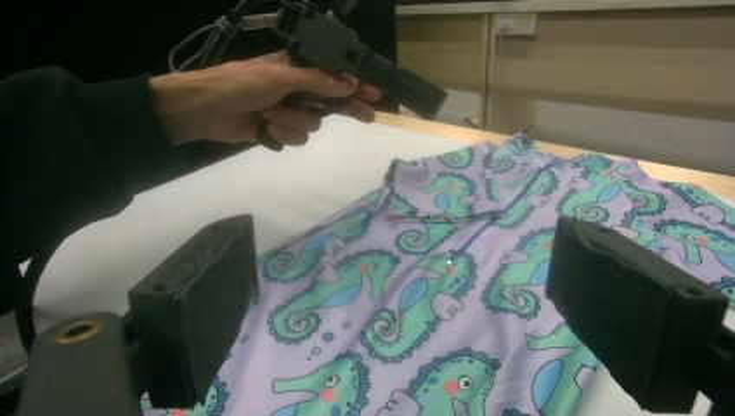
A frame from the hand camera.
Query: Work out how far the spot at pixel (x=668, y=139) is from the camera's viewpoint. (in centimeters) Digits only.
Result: 192.9
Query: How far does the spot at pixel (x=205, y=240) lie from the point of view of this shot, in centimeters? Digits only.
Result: 8.2
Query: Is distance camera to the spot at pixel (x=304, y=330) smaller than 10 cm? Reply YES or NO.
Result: NO.
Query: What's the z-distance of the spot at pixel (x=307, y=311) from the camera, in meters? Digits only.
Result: 0.290
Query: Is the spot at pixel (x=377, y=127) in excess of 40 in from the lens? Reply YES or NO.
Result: NO.
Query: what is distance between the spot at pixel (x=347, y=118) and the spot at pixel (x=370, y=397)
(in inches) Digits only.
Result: 20.7
